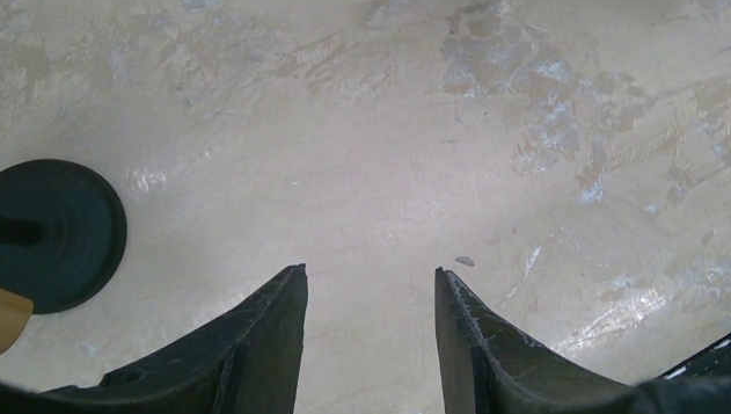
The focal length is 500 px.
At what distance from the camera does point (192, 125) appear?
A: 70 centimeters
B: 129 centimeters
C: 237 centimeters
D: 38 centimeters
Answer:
D
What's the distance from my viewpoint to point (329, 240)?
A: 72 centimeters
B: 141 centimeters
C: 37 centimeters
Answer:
C
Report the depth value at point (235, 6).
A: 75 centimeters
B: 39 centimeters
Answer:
B
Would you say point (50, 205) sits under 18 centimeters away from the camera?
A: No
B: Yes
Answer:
A
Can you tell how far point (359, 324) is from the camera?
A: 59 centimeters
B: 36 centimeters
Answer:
B
